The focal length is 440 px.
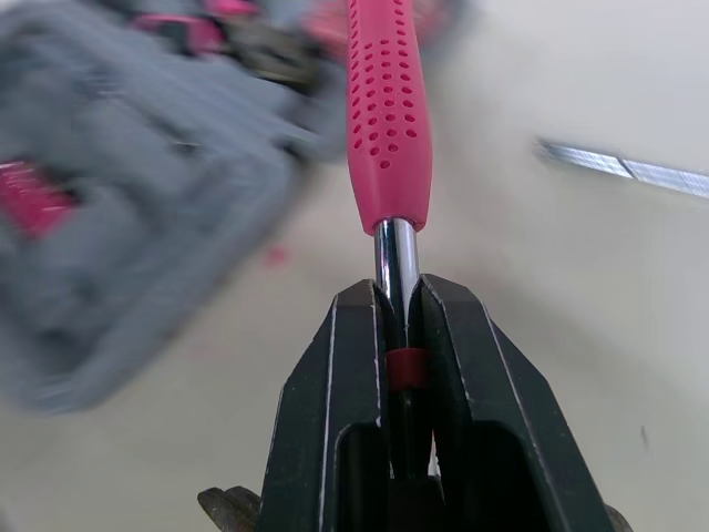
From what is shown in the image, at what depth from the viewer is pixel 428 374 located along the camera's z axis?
75mm

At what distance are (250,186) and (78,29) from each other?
0.469 ft

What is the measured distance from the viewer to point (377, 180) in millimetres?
98

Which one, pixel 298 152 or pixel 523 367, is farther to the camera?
pixel 298 152

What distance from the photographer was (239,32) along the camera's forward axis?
0.202m

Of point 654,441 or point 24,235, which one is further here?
point 24,235

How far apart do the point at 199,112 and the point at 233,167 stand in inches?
1.36

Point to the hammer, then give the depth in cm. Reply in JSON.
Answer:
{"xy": [387, 123], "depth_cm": 10.3}

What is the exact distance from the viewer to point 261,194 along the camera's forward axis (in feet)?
0.516

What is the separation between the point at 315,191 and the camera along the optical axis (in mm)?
172

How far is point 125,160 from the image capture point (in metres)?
0.173

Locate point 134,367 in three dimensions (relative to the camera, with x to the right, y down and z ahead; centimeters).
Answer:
(-6.9, 3.3, 13.6)

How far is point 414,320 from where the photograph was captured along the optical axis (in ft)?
0.274

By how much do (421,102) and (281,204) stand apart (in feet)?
0.230

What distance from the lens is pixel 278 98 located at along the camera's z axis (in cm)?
18.1

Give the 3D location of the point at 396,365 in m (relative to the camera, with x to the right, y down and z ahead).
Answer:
(0.007, 0.018, 0.076)

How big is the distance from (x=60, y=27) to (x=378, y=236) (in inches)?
8.75

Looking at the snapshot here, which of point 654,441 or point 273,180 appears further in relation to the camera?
point 273,180
